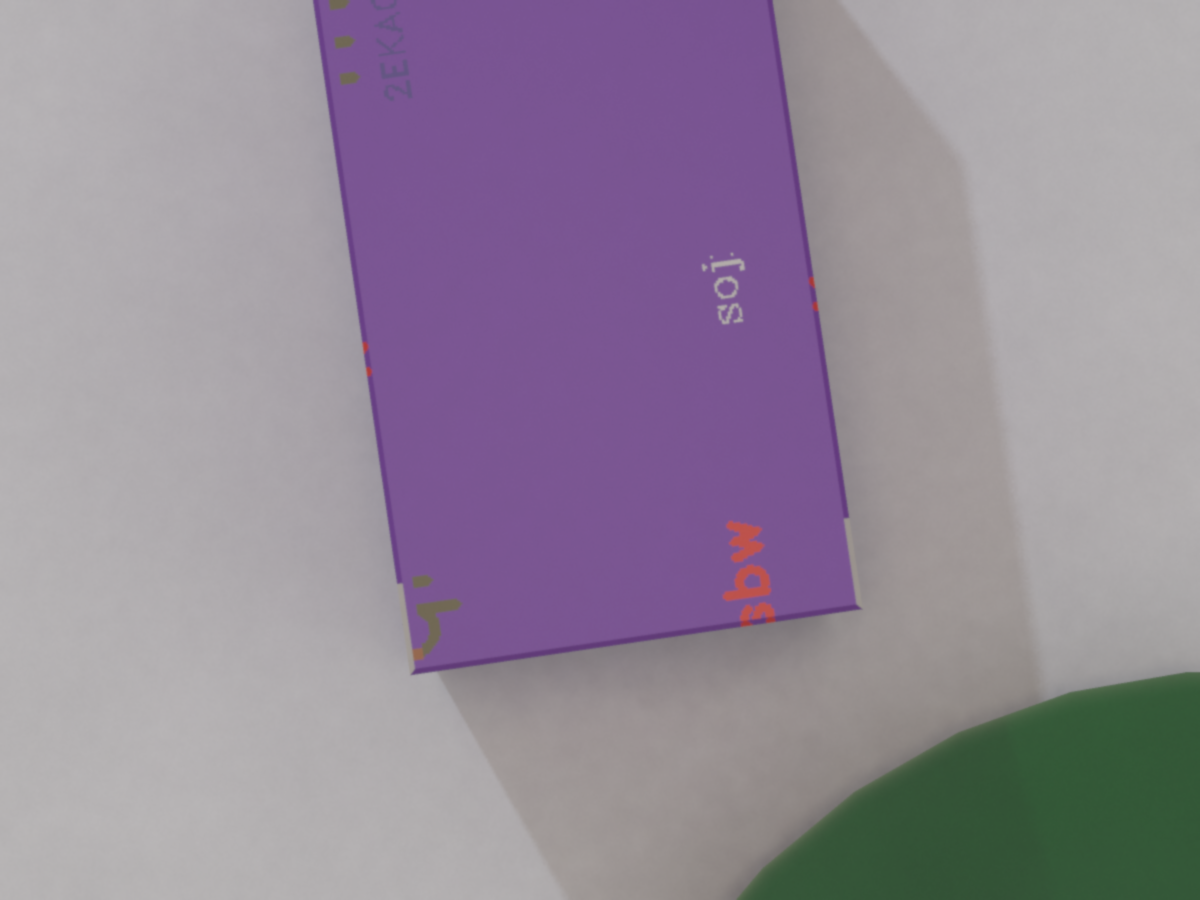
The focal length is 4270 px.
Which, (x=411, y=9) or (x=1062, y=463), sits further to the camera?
(x=1062, y=463)

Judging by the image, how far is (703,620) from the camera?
0.576 metres

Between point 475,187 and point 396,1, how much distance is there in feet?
0.090

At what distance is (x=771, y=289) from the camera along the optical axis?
1.895 feet

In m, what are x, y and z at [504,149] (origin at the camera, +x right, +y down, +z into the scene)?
(-0.013, -0.041, 0.578)

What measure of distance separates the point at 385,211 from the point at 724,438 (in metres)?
0.055

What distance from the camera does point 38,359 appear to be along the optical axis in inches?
25.91

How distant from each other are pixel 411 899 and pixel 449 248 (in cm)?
12.4

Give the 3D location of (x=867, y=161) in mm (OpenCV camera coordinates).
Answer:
(41, -44, 659)

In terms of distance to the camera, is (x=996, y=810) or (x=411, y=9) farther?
(x=996, y=810)

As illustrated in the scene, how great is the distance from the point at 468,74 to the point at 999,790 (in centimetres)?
14.1

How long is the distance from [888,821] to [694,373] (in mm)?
93

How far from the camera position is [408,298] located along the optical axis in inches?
22.74

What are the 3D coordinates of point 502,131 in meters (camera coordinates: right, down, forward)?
(-0.013, -0.043, 0.578)

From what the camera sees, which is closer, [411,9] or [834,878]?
[411,9]

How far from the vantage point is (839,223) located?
2.161 ft

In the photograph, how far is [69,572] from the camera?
25.87 inches

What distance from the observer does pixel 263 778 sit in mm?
656

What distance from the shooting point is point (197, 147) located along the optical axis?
0.659 meters

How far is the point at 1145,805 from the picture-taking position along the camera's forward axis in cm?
64.2

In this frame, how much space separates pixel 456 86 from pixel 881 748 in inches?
5.42
